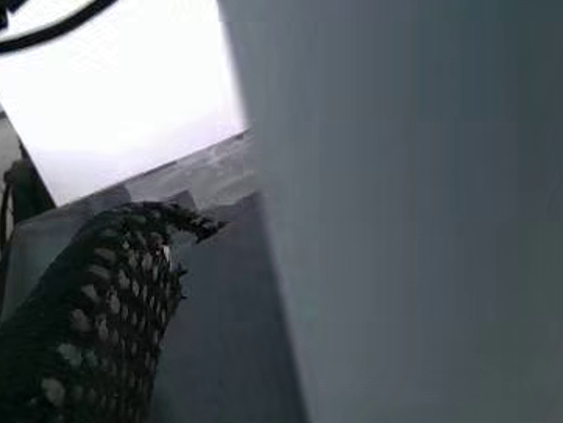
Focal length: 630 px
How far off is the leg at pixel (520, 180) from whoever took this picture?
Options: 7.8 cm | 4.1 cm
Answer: 4.1 cm
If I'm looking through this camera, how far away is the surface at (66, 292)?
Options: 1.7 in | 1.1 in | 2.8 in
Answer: 2.8 in
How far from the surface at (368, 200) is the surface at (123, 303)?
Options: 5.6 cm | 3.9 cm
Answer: 3.9 cm
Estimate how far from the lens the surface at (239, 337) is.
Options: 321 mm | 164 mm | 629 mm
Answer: 321 mm
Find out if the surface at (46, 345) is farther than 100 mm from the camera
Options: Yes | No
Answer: No
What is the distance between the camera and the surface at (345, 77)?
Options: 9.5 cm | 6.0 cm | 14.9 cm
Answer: 6.0 cm
